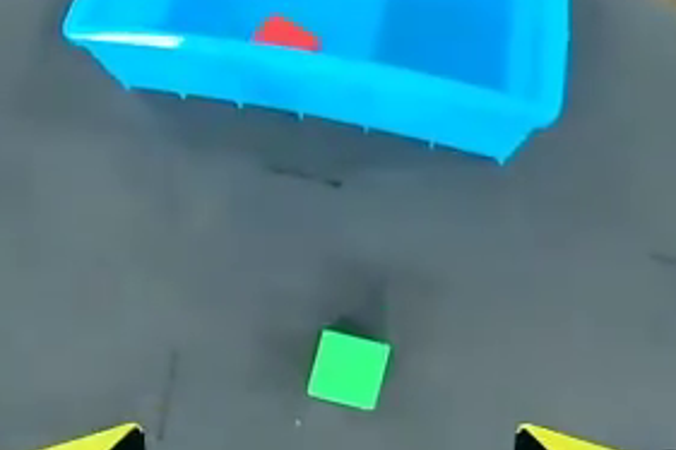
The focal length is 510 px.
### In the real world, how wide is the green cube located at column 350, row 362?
about 30 mm

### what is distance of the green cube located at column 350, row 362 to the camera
about 211 mm

